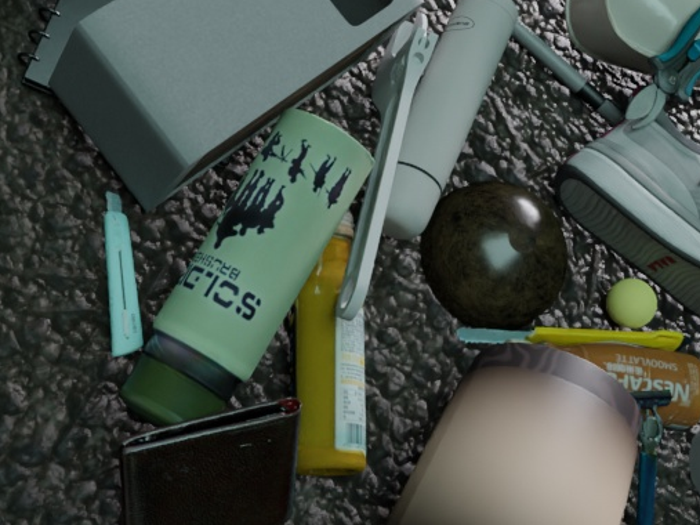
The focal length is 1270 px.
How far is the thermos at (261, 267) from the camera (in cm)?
87.1
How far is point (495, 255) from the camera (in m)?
0.95
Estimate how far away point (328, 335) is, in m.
0.88
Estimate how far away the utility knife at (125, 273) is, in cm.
88.8
